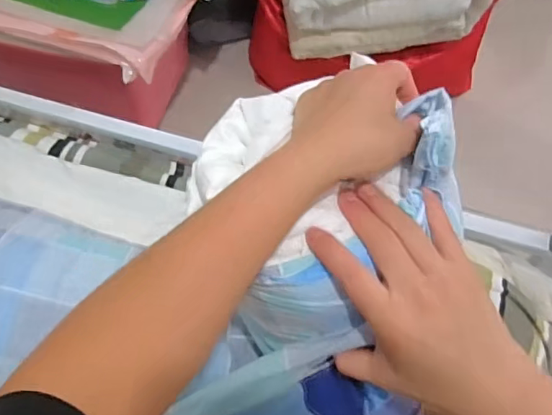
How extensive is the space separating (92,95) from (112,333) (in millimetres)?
1043

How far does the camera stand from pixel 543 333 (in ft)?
2.434

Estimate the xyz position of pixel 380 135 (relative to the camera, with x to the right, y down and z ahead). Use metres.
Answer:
(0.070, -0.051, 0.357)

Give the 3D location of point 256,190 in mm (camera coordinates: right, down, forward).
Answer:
(-13, -12, 323)

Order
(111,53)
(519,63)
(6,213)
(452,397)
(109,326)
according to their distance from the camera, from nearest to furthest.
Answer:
(109,326) < (452,397) < (6,213) < (111,53) < (519,63)

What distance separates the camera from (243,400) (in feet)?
1.435

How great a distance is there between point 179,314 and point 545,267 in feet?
1.988

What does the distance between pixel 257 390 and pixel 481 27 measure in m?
1.123

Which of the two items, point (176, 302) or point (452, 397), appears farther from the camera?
point (452, 397)

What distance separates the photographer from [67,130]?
31.94 inches

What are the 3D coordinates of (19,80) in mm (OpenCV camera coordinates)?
(-627, -307, 1166)

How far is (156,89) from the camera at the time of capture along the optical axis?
4.207ft

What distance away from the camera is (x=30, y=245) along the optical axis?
0.530 metres

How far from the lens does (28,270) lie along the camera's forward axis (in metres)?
0.519

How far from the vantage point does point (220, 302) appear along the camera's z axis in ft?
1.028

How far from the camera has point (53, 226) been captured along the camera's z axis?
56.5 centimetres

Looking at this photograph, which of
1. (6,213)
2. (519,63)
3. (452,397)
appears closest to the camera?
(452,397)

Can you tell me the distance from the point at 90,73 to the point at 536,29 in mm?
1558

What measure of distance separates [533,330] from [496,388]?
0.451 metres

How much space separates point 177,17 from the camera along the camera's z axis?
989 millimetres

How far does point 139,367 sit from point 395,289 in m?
0.166

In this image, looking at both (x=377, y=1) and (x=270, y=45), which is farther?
(x=270, y=45)

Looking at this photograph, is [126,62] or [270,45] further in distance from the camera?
[270,45]
